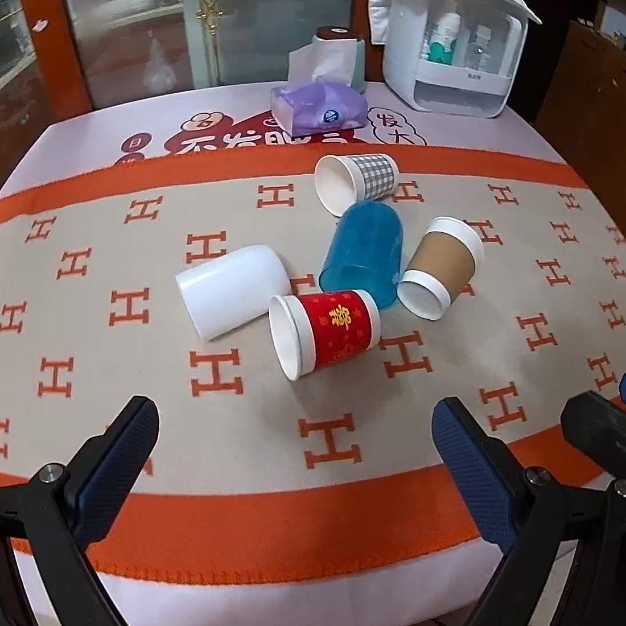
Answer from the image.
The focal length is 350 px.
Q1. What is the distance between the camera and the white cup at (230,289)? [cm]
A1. 29.2 cm

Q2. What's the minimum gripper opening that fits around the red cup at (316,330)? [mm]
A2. 57 mm

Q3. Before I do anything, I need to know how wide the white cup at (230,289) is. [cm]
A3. 6.1 cm

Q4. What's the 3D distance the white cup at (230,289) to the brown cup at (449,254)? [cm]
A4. 20.3 cm

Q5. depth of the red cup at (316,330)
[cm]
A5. 26.0 cm

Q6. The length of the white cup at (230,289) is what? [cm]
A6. 9.1 cm

